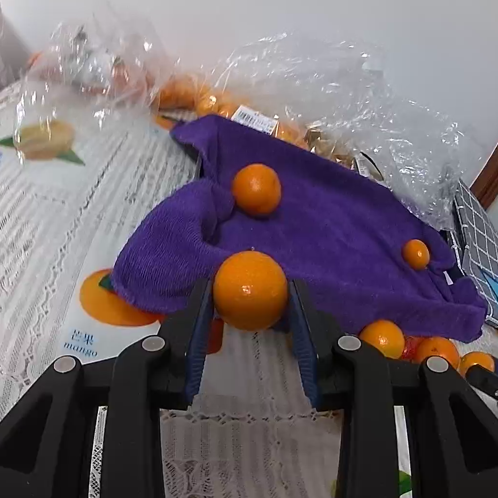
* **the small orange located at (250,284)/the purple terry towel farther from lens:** the purple terry towel
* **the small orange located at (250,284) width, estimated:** 1.1 inches
